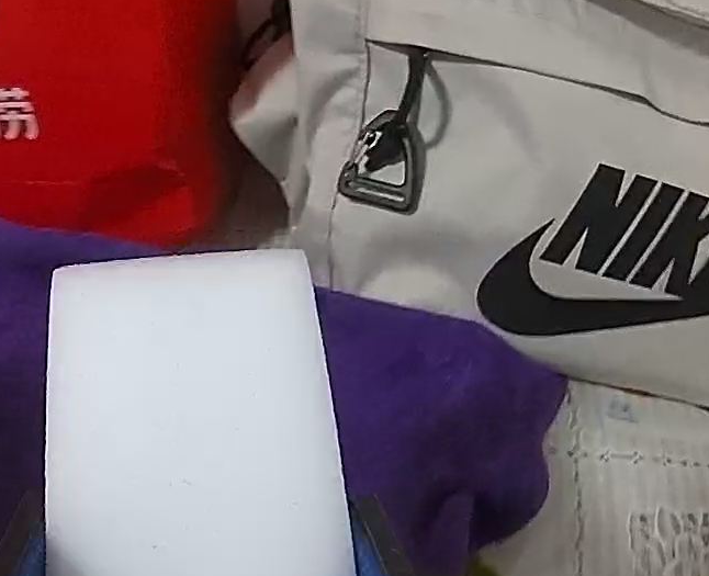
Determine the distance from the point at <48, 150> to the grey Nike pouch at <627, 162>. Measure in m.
0.246 meters.

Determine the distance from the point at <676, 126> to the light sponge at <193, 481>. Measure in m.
0.223 meters.

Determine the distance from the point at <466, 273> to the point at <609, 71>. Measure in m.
0.097 meters.

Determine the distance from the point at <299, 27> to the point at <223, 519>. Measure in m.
0.224 meters.

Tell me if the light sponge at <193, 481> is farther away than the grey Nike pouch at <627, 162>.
No.

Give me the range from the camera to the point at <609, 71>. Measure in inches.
9.2 inches.

